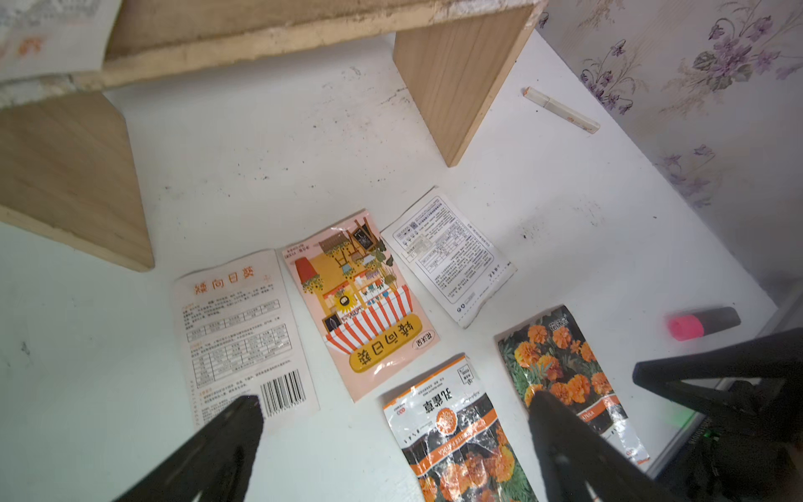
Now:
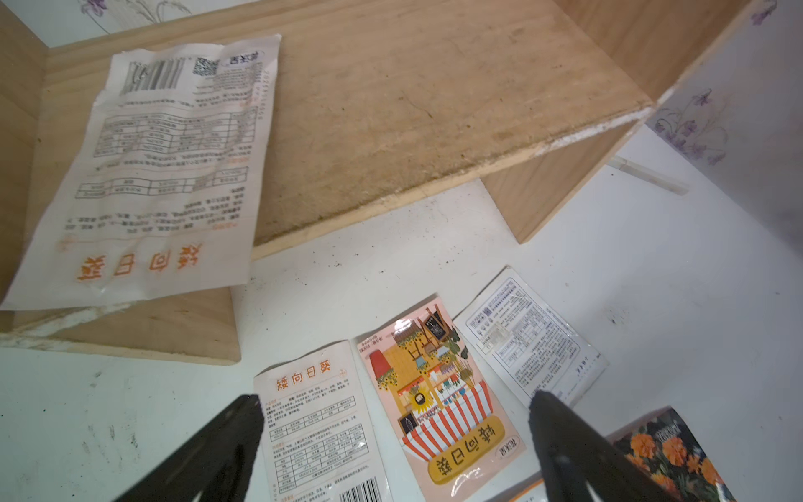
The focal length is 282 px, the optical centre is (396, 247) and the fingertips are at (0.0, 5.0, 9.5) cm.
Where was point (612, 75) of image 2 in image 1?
out of view
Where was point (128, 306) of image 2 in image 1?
out of view
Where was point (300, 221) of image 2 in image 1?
[176, 38]
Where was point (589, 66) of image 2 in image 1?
out of view
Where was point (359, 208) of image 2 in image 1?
[244, 35]
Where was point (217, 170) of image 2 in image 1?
out of view
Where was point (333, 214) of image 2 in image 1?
[214, 36]
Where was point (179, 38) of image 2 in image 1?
out of view
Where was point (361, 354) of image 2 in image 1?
[286, 261]
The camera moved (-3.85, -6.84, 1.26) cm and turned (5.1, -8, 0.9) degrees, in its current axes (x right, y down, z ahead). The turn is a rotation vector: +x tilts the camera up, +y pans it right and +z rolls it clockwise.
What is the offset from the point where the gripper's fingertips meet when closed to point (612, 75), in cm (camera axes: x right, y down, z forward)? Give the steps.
Same point in image 1: out of view, so can't triangulate
Estimated depth ~ 19.1 cm
Right of the camera ~ 14.7 cm
Down from the camera ~ -11.0 cm
From the fingertips = (right, down, depth) - fingertips = (14.7, -11.0, 19.1) - (0.0, 5.0, 9.5) = (14.7, -16.0, 9.6) cm
Would the fingertips close on that exact spot? no
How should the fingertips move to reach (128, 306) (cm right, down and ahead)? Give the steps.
Same point in image 1: out of view, so can't triangulate
Estimated depth ~ 13.1 cm
Right of the camera = (x - centre x) * depth / focal length = (128 - 396) * 13.1 / 282 = -12.4 cm
Down from the camera = (y - centre y) * depth / focal length = (306 - 247) * 13.1 / 282 = 2.7 cm
From the fingertips = (right, down, depth) - fingertips = (-12.4, 2.7, 13.1) - (0.0, 5.0, 9.5) = (-12.4, -2.3, 3.6) cm
Would the fingertips close on that exact spot? no
